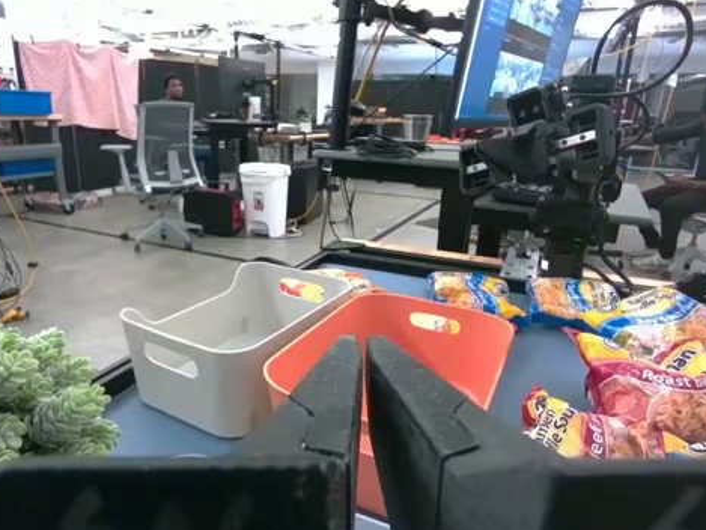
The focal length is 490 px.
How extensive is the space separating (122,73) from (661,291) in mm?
5788

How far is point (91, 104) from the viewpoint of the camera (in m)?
5.069

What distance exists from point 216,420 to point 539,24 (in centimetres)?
118.4

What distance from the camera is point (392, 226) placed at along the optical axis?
14.351 feet

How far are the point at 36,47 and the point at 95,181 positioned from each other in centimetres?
141.9

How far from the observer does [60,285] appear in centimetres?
296.1

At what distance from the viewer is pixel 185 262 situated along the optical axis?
3.513m

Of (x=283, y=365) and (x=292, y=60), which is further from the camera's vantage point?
(x=292, y=60)

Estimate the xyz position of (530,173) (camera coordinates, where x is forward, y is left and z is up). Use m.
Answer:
(0.550, -0.194, 0.100)

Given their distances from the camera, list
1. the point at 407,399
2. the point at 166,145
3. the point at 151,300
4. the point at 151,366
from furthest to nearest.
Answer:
1. the point at 166,145
2. the point at 151,300
3. the point at 151,366
4. the point at 407,399

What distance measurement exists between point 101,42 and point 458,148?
523.9 cm

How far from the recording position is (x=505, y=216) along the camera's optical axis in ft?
3.689

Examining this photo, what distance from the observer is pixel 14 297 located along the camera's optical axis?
2.697 m

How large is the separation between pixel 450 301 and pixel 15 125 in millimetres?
5119

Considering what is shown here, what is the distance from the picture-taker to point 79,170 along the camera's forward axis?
4935mm

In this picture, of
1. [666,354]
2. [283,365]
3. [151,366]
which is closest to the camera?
[283,365]

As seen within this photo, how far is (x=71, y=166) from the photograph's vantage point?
15.925ft

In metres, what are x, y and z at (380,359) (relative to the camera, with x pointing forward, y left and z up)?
(0.091, -0.005, -0.017)

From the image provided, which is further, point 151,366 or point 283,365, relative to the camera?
point 151,366

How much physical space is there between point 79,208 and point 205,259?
228.2 cm

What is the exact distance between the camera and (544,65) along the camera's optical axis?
1.288 metres

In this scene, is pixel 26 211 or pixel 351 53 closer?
pixel 351 53

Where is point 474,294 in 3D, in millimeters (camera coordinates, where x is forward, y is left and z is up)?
(627, -152, -37)
